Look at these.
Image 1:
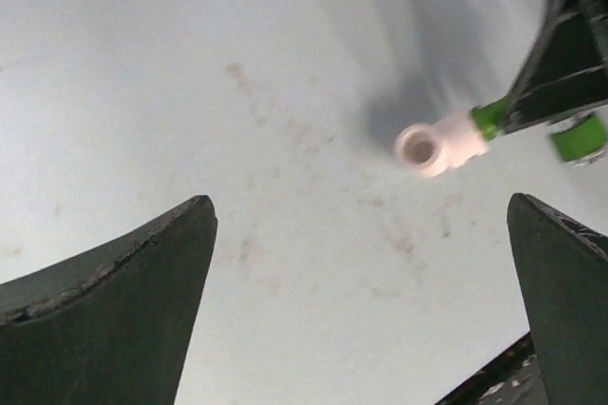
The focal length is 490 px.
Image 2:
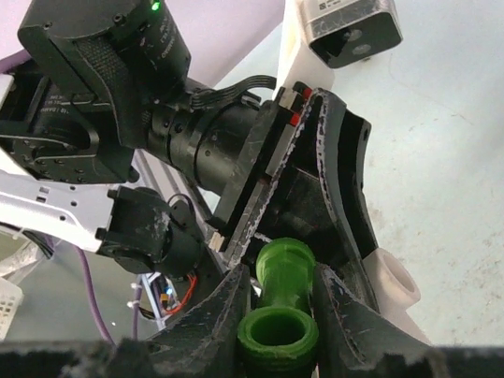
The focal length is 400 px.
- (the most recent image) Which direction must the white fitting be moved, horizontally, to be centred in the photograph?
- Left.
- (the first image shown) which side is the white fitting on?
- Right.
